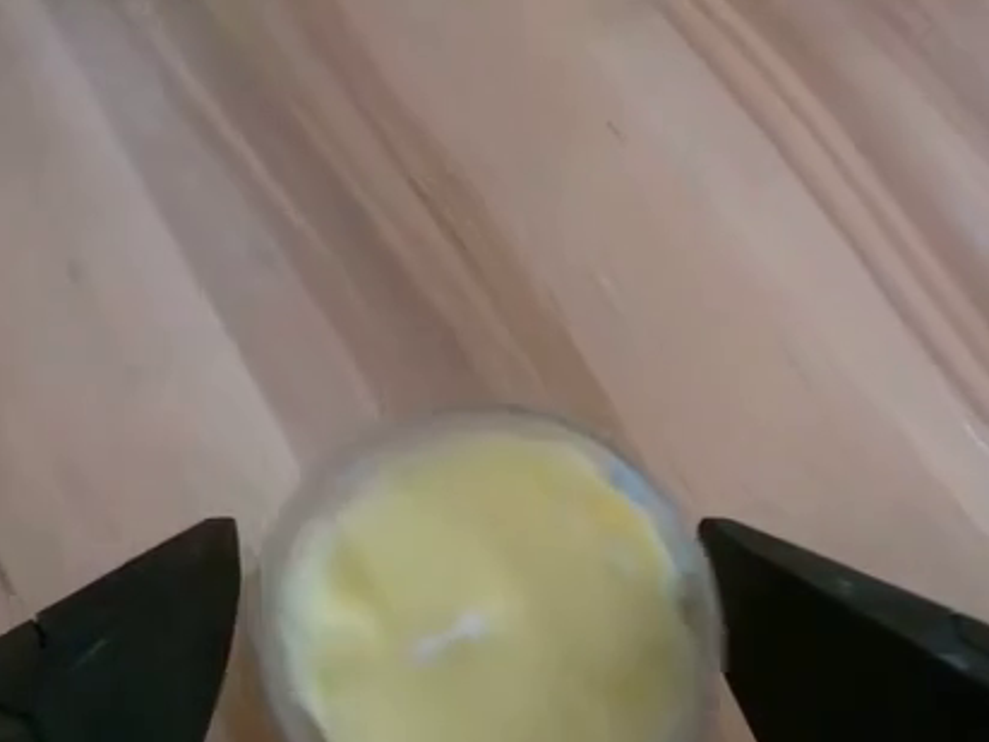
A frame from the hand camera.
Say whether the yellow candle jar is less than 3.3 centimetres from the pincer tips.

Yes.

